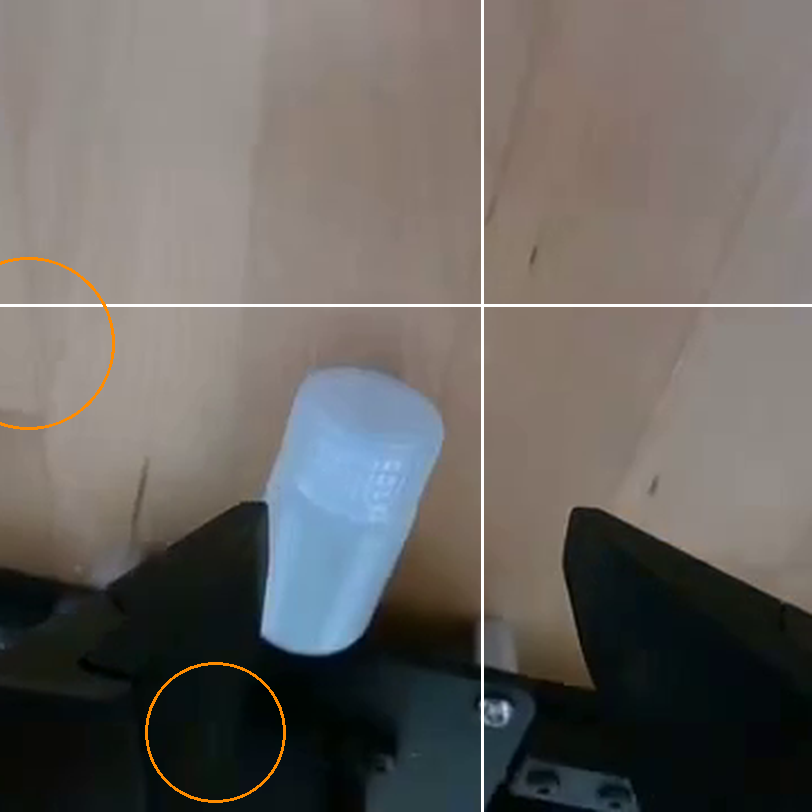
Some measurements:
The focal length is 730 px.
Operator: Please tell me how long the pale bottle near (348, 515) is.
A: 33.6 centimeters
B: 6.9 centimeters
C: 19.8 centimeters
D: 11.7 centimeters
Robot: B: 6.9 centimeters
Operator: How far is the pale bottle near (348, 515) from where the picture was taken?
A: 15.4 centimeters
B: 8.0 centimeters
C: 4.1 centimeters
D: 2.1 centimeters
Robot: A: 15.4 centimeters
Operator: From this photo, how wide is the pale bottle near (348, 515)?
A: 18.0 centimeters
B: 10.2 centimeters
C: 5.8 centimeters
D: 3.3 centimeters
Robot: D: 3.3 centimeters
